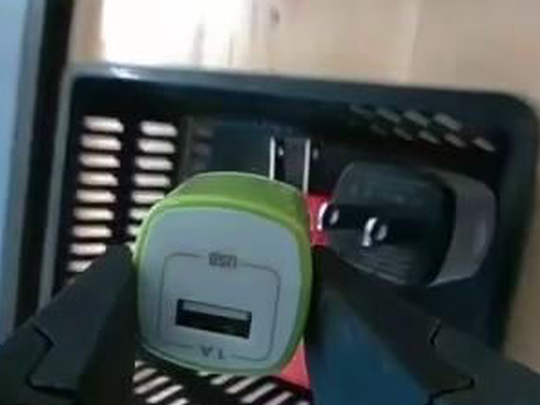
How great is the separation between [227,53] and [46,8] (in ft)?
0.379

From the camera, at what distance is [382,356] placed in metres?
0.077

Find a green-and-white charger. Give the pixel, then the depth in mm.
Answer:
(223,281), 93 mm

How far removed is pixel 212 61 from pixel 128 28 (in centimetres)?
5.9

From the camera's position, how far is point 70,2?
28.6 cm

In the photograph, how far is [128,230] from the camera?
227 millimetres

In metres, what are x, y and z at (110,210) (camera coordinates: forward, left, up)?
(0.220, 0.061, -0.003)

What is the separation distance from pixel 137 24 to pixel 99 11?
32 millimetres

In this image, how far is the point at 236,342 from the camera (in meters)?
0.095

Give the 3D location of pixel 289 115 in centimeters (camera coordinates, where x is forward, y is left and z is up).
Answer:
(17.3, -0.5, 2.5)

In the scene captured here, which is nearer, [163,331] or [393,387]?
[393,387]

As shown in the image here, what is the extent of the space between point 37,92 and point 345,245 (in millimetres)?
201

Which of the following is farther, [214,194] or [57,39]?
[57,39]

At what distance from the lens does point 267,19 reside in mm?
212

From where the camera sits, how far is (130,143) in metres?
0.219

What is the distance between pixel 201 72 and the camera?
15.8 centimetres

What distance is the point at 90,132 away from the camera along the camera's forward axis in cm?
20.8
